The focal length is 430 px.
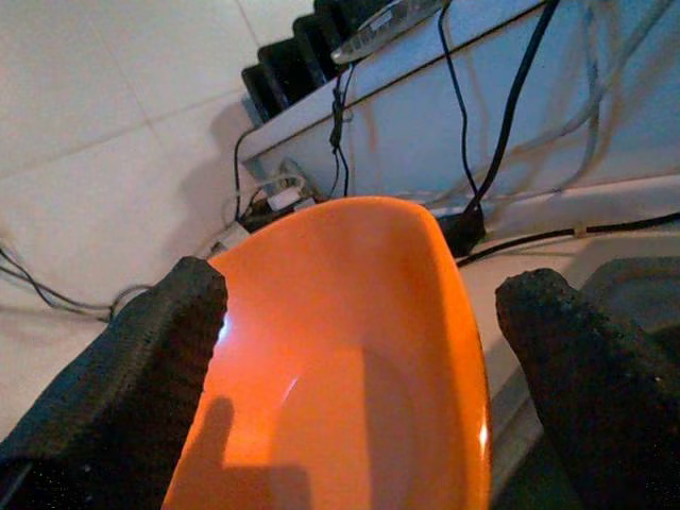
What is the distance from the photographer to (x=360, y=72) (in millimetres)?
489

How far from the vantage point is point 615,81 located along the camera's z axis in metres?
0.314

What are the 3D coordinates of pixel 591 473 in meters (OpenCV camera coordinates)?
(0.041, 0.037, 0.068)

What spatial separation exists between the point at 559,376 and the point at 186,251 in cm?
78.0

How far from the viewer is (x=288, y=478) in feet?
0.658

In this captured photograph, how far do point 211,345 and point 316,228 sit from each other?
0.437 ft

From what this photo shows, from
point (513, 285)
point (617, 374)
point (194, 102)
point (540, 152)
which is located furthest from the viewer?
point (194, 102)

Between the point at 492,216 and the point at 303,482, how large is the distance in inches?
13.98

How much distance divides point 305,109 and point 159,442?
0.594 metres

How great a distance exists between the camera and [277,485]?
202 millimetres

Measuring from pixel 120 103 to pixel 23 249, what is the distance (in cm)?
28.9

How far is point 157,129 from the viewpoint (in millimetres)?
770

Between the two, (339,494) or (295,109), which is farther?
(295,109)

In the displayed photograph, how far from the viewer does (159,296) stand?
7.9cm

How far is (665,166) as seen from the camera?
33.0 cm

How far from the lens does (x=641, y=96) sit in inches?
12.20

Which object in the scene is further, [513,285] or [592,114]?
[592,114]

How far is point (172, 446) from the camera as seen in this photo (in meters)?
0.072

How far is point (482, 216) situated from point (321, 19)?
1.110 ft

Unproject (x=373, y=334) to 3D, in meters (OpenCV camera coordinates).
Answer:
(0.017, 0.042, 0.207)

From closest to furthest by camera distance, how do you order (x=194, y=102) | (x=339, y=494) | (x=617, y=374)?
(x=617, y=374)
(x=339, y=494)
(x=194, y=102)

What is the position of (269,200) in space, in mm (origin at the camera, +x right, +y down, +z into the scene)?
(-112, -76, 683)

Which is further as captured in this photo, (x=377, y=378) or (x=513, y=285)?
(x=377, y=378)
